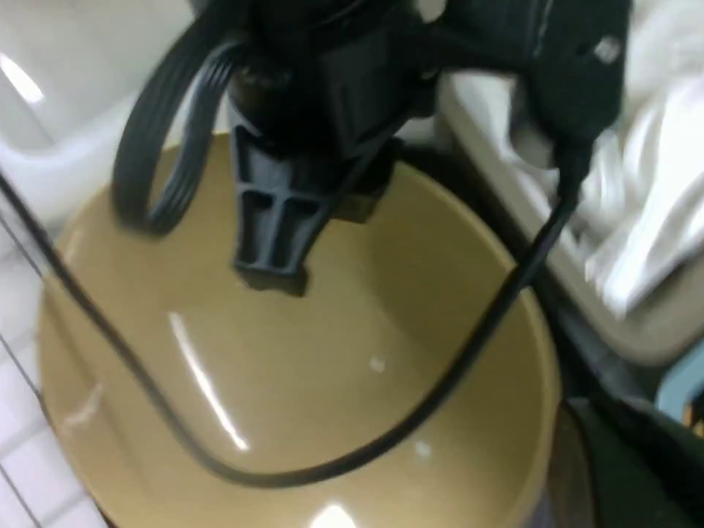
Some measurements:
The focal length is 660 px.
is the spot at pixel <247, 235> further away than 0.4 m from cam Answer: no
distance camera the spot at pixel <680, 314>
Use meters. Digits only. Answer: 0.376
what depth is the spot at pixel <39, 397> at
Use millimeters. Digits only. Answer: 406
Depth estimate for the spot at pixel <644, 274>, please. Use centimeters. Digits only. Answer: 40.0
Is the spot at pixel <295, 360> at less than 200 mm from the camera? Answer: no
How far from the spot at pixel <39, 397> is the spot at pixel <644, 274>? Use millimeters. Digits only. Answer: 373
